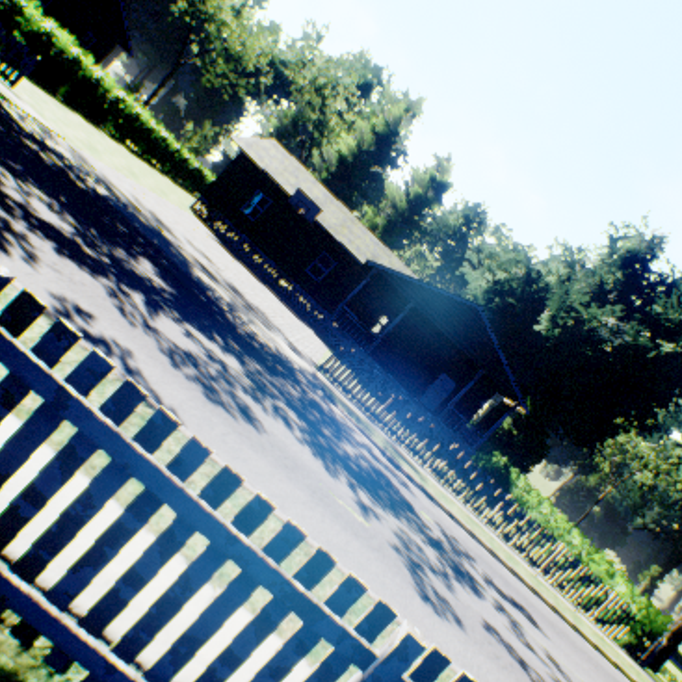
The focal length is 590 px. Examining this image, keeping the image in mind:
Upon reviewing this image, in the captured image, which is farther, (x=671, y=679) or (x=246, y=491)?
(x=671, y=679)

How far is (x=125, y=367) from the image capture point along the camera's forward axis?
7.00 m

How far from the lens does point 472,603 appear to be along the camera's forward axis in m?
9.63

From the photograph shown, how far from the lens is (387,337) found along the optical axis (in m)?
34.8

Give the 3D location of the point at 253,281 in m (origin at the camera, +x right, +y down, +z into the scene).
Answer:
(-3.91, -2.74, 28.29)

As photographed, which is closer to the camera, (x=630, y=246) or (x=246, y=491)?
(x=246, y=491)

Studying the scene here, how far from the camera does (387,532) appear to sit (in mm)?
9379

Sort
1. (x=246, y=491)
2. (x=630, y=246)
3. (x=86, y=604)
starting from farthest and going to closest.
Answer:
1. (x=630, y=246)
2. (x=246, y=491)
3. (x=86, y=604)

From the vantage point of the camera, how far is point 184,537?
2.82 meters

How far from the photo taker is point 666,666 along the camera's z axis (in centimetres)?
2679

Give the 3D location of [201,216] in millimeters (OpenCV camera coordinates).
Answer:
(-8223, -7507, 37275)

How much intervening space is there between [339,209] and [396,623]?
1339 inches

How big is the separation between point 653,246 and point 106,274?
47.2m

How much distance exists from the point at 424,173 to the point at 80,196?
64243mm

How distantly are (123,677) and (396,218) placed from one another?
71016mm

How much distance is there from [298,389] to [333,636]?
1105 centimetres

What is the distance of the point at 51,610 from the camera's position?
9.22 ft

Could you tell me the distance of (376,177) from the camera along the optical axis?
220ft

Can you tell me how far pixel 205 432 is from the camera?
715 cm

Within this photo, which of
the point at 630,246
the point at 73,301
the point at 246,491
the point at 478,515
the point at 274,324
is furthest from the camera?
the point at 630,246

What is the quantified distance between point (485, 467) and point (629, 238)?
21.2 m

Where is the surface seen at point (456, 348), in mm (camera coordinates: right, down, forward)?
(6308, 410, 31532)

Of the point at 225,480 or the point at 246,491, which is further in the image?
the point at 246,491
